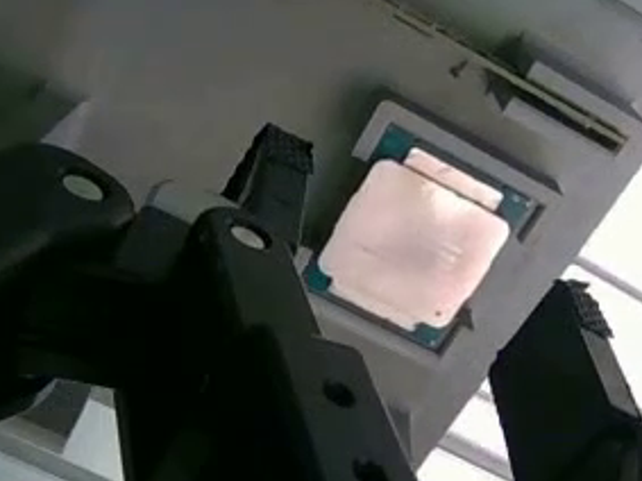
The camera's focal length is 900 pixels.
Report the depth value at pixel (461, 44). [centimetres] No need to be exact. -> 23
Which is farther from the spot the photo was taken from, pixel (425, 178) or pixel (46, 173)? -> pixel (425, 178)
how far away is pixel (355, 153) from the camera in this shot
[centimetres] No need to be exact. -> 24
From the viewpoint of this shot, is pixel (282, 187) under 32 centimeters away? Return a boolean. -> True
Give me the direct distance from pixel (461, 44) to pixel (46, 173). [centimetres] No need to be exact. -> 14
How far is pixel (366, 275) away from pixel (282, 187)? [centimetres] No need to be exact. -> 12
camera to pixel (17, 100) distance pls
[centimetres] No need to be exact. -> 25
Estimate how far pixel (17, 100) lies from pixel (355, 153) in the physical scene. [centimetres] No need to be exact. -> 9
